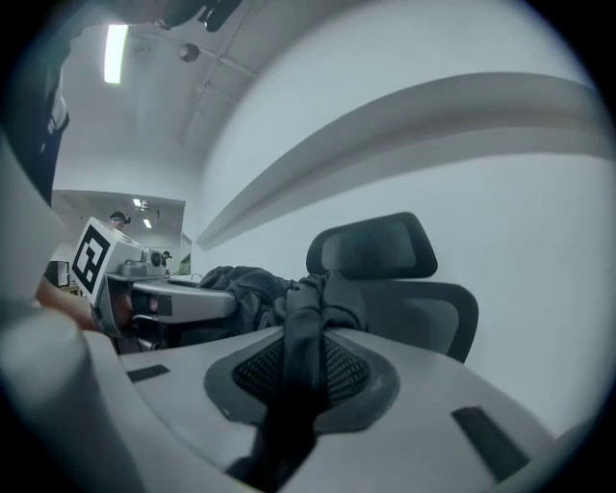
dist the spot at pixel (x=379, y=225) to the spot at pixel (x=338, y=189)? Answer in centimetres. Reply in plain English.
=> Between the spot at pixel (x=379, y=225) and the spot at pixel (x=338, y=189), the distance is 21.6 centimetres.
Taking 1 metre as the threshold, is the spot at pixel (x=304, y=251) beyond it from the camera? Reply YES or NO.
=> NO
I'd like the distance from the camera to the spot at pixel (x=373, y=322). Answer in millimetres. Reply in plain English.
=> The z-distance from the camera to the spot at pixel (x=373, y=322) is 325 millimetres.
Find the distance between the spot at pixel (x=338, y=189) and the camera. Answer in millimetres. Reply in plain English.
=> The spot at pixel (x=338, y=189) lies at roughly 485 millimetres from the camera.
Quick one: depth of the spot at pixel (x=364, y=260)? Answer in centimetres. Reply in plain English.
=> Measured from the camera, the spot at pixel (x=364, y=260) is 36.8 centimetres away.
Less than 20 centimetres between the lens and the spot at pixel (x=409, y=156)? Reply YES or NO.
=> NO
